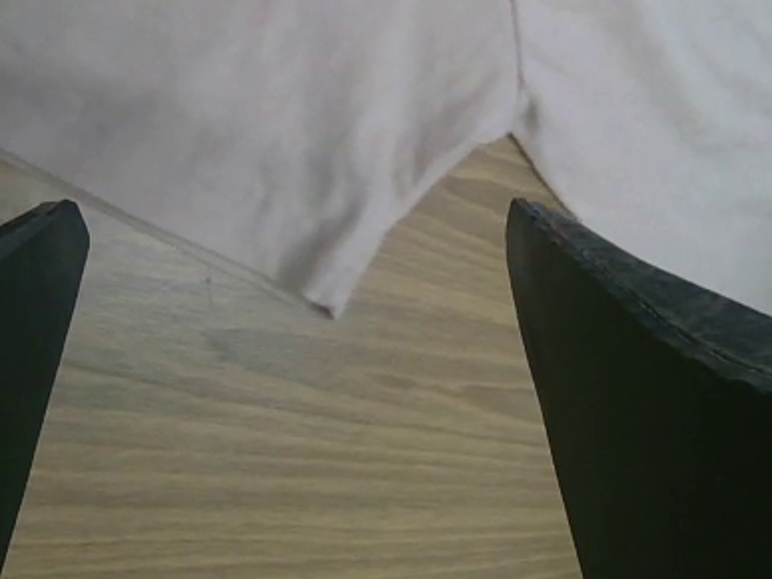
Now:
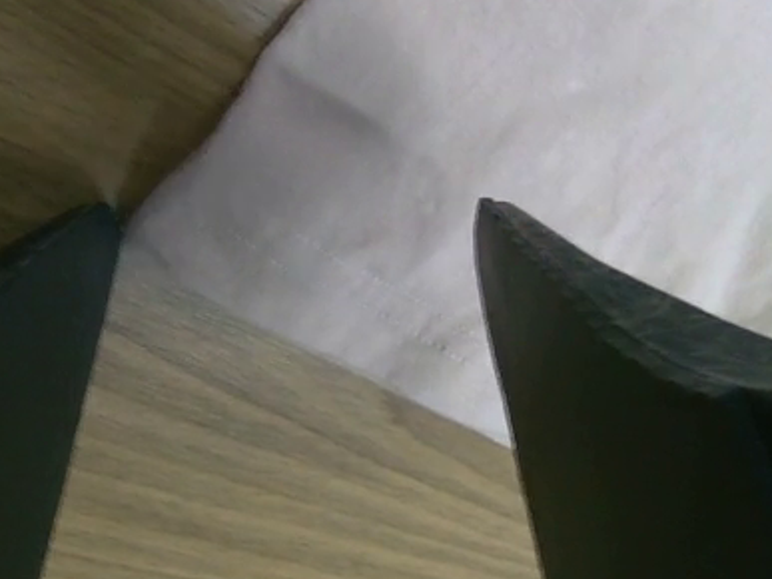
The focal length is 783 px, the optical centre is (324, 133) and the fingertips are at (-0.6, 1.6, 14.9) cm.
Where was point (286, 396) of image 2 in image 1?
[113, 356]
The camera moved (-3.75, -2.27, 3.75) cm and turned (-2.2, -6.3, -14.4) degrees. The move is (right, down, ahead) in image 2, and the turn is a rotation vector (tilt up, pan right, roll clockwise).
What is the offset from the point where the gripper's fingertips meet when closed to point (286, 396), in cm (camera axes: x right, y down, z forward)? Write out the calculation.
Match in image 1: (113, 356)
Lens distortion: small
With the camera's turn undone = (113, 356) rotated by (2.2, 6.3, 14.4) degrees = (161, 272)
Disparity in x = 161 - 286 = -125 px
Pixels from centre = 161 - 324 = -163 px
Depth = (focal length · move right - pixels from centre · move ahead) / disparity = (783 · (-3.75) - (-163) · 3.75) / (-125) = (-2936.25 - (-611.25)) / (-125) = -2325 / (-125) = 18.6 cm
Right of the camera = (x - centre x) · depth / focal length = (286 - 324) · 18.6 / 783 = -0.9 cm
Down from the camera = (y - centre y) · depth / focal length = (396 - 133) · 18.6 / 783 = 6.2 cm
From the fingertips = (right, down, depth) - fingertips = (-0.9, 6.2, 18.6) - (-0.6, 1.6, 14.9) = (-0.3, 4.6, 3.7) cm
Between the fingers? no
